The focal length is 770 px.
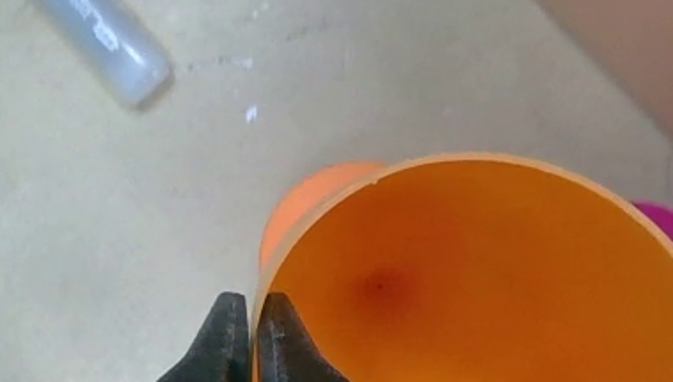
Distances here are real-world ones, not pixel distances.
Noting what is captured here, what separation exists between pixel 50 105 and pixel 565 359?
24.5 centimetres

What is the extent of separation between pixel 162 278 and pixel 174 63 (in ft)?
0.301

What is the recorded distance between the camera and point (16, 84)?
322 millimetres

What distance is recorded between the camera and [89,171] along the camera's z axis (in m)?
0.324

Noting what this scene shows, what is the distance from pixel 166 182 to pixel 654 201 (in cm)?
20.5

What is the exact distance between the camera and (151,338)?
12.89 inches

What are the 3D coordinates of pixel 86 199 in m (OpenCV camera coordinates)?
(-0.108, 0.004, 0.325)

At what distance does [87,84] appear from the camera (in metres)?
0.323

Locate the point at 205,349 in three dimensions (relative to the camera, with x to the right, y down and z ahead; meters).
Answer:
(-0.019, 0.023, 0.109)

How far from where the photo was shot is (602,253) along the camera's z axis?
5.60 inches

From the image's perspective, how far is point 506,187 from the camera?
142 millimetres

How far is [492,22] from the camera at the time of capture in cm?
33.0

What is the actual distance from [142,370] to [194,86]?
0.125m

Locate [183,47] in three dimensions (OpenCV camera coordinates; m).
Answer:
(-0.065, -0.061, 0.325)

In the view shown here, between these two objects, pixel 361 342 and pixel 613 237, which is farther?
pixel 361 342

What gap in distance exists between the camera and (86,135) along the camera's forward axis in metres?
0.324

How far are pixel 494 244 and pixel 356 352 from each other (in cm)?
5.5

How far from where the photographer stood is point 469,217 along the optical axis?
0.159 m

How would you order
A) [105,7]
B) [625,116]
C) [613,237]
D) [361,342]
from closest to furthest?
[613,237], [361,342], [105,7], [625,116]

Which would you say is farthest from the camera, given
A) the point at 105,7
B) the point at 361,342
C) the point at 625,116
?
the point at 625,116

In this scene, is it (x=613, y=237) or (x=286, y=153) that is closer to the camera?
(x=613, y=237)

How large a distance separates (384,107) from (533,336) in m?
0.175

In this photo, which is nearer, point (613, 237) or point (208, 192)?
point (613, 237)
